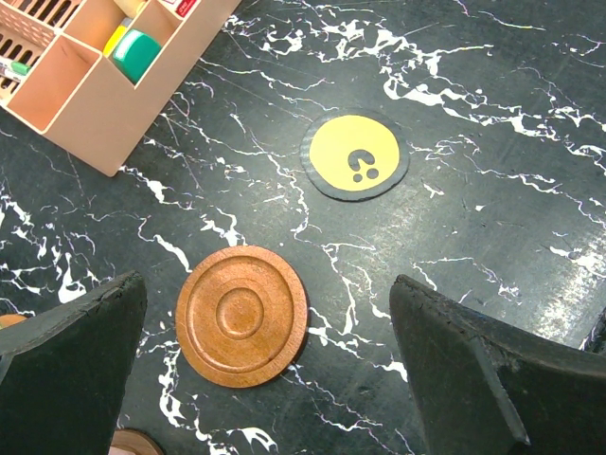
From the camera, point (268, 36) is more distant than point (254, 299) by 0.082 metres.
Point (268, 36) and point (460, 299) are 0.299 metres apart.
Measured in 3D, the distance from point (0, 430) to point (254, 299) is 0.256 metres.
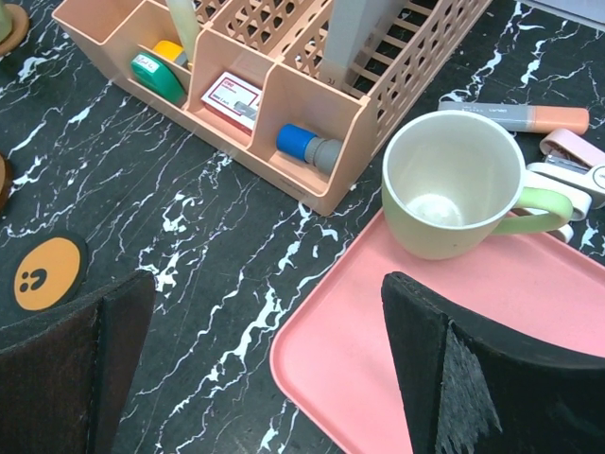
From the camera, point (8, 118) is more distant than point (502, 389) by 0.406 metres.
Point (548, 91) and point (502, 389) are 0.388 metres apart.
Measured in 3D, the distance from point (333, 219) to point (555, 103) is 0.222 metres.
